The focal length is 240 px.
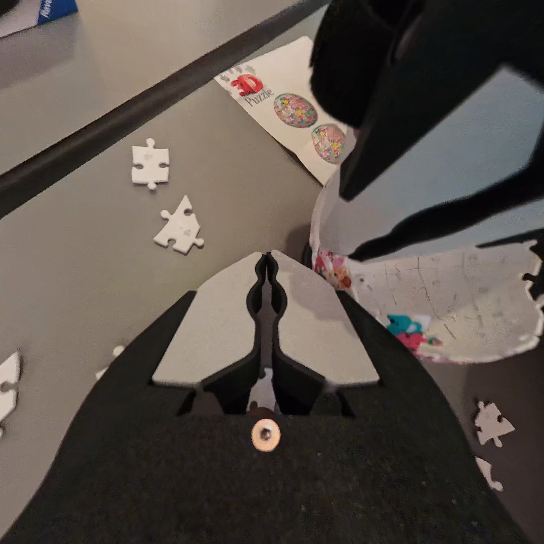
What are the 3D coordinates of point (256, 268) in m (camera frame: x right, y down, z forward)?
(-0.007, -0.002, 0.110)

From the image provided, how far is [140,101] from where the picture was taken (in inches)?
7.41

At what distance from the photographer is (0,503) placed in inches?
4.25

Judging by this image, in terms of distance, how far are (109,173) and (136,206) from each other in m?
0.031

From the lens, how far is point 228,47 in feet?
0.768

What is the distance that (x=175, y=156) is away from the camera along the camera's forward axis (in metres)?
0.184

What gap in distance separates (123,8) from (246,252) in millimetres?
251

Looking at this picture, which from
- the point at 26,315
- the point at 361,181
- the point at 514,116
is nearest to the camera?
the point at 514,116

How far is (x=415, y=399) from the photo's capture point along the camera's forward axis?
5.9 centimetres

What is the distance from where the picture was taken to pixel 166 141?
18.5 cm

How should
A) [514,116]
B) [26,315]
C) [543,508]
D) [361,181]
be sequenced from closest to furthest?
[514,116], [361,181], [26,315], [543,508]

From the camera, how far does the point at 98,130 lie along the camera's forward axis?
17.1 cm

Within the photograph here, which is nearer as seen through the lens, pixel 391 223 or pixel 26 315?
pixel 391 223

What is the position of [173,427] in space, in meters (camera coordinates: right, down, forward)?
(-0.021, 0.033, 0.050)

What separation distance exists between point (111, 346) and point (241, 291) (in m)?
0.099

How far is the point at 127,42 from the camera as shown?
0.657ft

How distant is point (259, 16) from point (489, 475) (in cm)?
47.9

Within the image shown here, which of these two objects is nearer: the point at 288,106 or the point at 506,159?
the point at 506,159

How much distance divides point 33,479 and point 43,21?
0.310 metres

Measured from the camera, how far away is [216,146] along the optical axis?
0.198 metres

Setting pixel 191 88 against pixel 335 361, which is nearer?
pixel 335 361

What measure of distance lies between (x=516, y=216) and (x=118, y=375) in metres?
0.120

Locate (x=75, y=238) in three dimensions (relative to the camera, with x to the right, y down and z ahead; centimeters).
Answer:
(-12.4, -2.1, 14.8)
